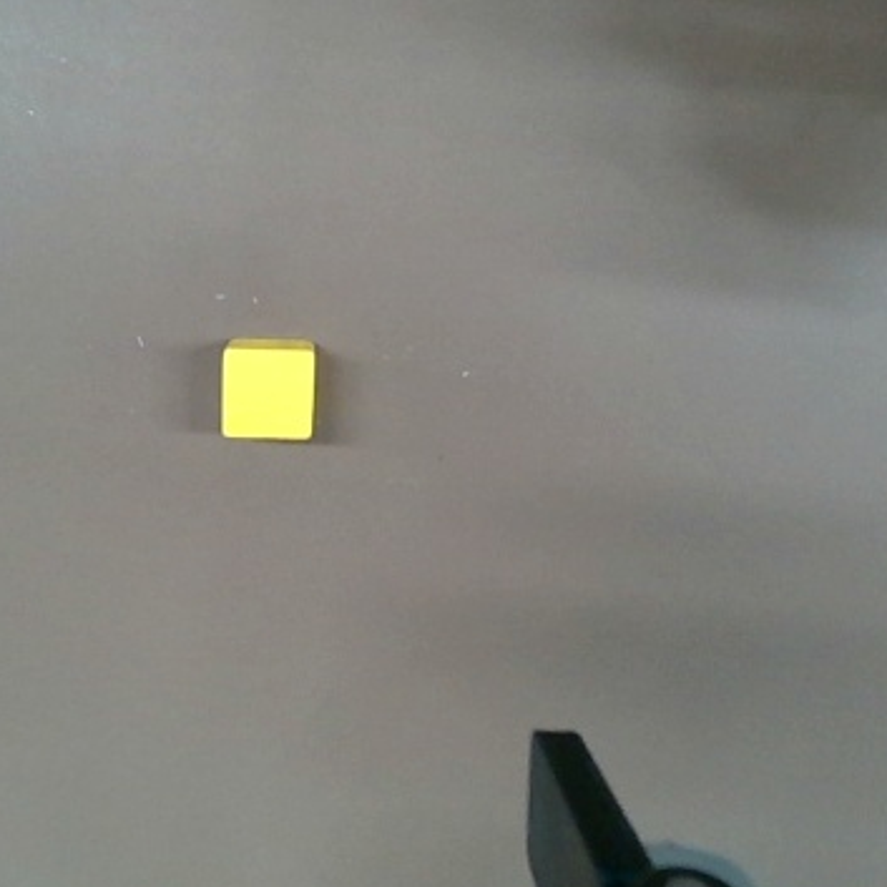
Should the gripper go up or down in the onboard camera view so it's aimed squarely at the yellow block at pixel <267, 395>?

up

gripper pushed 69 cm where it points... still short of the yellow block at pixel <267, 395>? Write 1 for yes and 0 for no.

0

